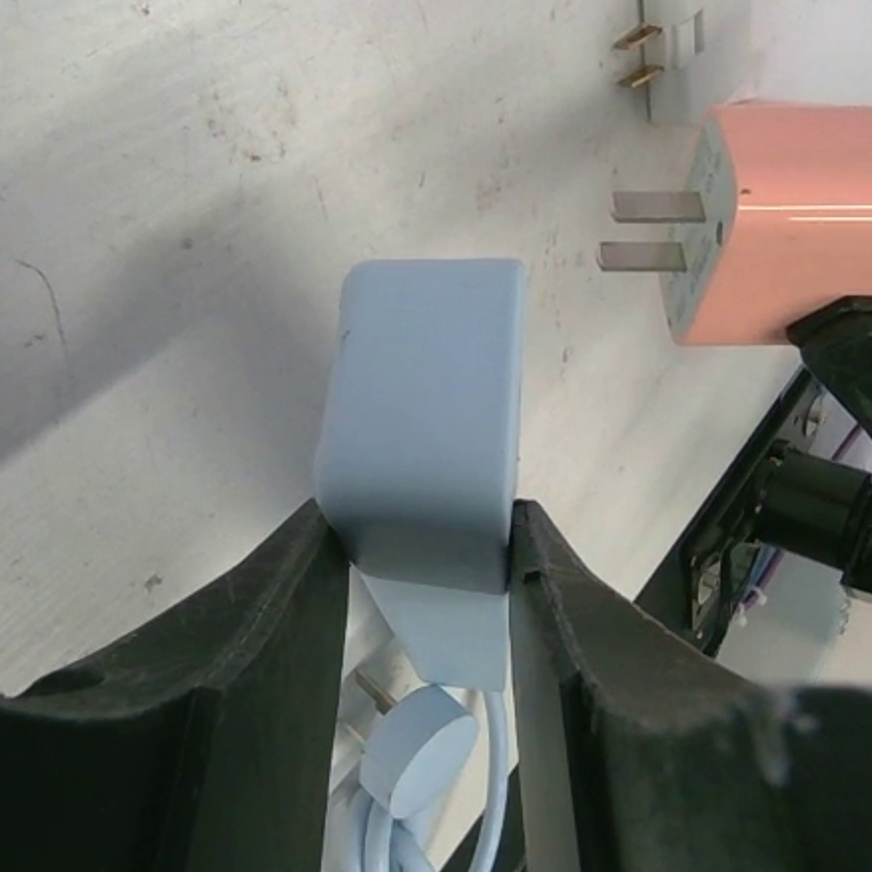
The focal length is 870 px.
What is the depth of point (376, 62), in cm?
20.4
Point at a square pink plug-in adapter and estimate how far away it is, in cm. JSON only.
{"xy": [833, 206], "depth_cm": 13.5}
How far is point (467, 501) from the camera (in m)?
0.115
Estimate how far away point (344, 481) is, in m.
0.117
